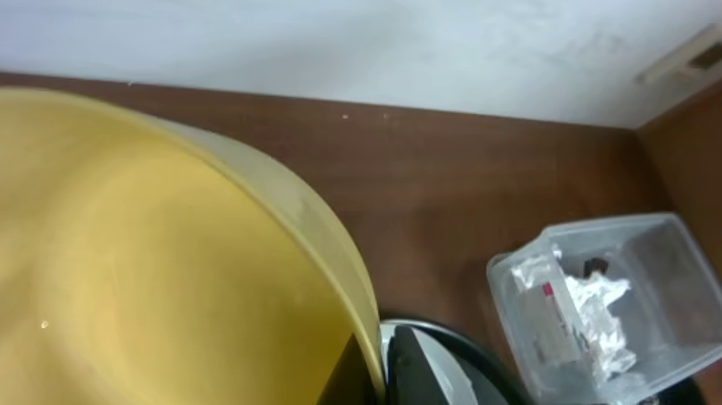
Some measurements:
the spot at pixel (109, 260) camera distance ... 12.7 centimeters
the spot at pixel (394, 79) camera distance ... 56.6 centimeters
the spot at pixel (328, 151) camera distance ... 53.9 centimeters
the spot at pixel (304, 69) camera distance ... 50.7 centimeters
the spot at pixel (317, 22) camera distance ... 44.6 centimeters
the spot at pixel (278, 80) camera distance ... 51.4 centimeters
